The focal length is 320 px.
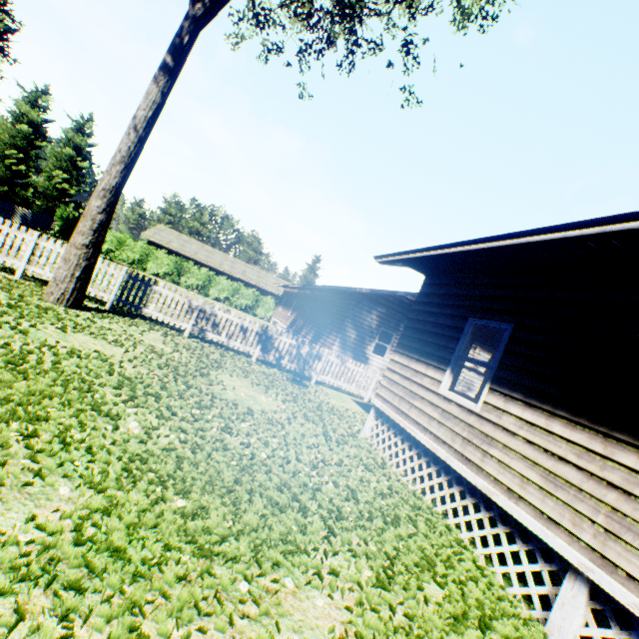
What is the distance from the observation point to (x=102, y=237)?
28.0 ft

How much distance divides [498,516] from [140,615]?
14.8 feet

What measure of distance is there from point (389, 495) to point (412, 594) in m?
2.17

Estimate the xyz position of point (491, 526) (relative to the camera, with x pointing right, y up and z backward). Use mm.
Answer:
(3135, -3772, -5816)

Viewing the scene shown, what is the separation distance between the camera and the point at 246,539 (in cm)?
305

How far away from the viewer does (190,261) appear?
122 ft

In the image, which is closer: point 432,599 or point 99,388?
point 432,599

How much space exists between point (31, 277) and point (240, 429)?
10.1 metres

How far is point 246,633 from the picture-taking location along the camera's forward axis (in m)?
2.26

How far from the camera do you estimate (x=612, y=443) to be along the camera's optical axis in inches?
143

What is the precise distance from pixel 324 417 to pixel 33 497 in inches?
247

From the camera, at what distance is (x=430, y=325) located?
24.1 ft

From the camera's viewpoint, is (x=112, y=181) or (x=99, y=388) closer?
(x=99, y=388)

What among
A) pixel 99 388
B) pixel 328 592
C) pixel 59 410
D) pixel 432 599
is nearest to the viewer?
pixel 328 592

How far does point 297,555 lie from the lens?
3109 mm

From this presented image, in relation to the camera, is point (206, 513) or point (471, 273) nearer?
point (206, 513)

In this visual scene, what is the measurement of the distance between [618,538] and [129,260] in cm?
3793

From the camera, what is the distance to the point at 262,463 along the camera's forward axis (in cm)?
457

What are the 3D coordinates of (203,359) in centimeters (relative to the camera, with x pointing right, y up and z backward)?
(-322, -112, -884)

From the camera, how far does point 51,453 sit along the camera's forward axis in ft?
10.1

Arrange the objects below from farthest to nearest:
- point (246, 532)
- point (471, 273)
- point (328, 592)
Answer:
1. point (471, 273)
2. point (246, 532)
3. point (328, 592)

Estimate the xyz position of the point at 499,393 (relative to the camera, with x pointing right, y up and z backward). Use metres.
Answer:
(2.89, -1.19, -5.12)

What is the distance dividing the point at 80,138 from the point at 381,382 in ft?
129
